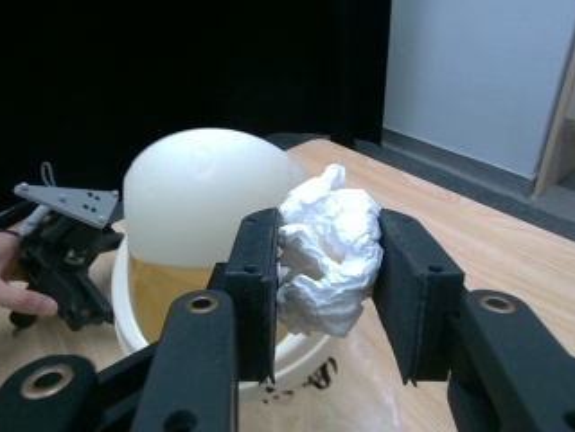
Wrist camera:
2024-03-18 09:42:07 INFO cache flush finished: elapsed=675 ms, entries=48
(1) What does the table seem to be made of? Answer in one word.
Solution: Wood
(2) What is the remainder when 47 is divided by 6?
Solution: The remainder is 5, because 6 times 7 is 42.
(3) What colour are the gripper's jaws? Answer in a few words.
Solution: Black or very dark grey
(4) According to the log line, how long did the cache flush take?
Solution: The cache flush took 675 ms.
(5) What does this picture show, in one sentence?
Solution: A black gripper holds a crumpled white wad above a wooden table, in front of a white bin with its lid tilted up, while a hand holds a dark device at the left.
(6) Determine whether the point at x=424, y=54 or the wad located at x=327, y=245 is closer to the camera.
Solution: The wad located at x=327, y=245.
